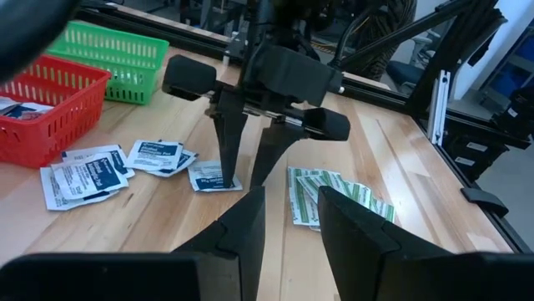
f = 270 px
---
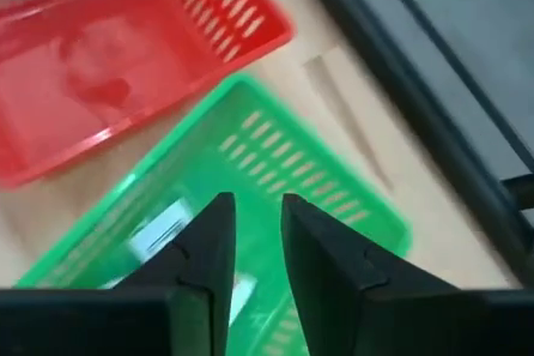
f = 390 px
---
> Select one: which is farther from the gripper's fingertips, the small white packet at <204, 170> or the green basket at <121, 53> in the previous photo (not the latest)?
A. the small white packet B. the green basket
B. the green basket
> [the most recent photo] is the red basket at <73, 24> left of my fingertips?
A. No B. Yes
B. Yes
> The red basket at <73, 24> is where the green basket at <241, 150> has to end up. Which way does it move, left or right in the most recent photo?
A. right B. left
B. left
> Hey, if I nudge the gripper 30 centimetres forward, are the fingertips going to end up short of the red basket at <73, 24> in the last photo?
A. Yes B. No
B. No
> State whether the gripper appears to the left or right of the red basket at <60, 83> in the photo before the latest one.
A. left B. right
B. right
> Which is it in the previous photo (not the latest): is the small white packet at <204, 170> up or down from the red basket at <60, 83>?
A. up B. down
B. down
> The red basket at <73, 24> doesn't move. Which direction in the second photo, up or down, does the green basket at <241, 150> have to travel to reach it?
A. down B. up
B. up
